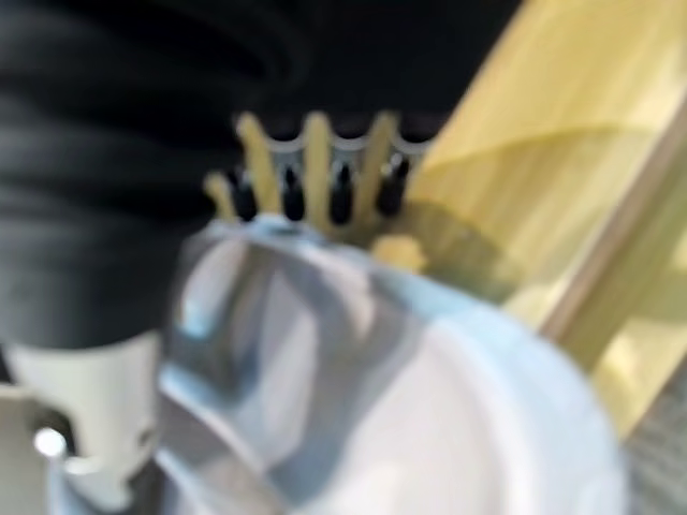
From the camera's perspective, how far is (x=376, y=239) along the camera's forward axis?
130 millimetres

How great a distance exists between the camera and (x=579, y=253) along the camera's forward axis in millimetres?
103

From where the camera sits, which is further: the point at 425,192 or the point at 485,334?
the point at 425,192

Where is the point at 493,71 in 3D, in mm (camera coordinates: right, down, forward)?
(53, -65, 109)

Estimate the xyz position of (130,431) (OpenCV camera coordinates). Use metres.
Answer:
(-0.046, 0.037, 0.079)

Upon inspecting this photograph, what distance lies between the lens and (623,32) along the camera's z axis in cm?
9.4

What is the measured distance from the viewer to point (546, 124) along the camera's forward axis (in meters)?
0.105

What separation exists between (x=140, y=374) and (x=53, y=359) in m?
0.016

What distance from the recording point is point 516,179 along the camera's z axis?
11.0 centimetres

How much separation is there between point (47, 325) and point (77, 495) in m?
0.059

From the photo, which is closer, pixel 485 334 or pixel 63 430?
pixel 63 430

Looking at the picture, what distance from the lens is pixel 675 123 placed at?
0.307ft

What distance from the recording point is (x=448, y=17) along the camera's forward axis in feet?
0.204

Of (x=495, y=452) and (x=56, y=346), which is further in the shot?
(x=495, y=452)

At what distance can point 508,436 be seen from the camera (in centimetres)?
10.0

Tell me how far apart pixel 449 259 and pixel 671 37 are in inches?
3.28

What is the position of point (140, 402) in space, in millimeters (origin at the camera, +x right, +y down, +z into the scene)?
(-42, 29, 77)

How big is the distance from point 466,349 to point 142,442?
0.089 m

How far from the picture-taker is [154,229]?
0.190 ft

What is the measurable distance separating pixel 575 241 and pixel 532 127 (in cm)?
3.8

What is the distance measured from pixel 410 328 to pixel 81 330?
0.278ft
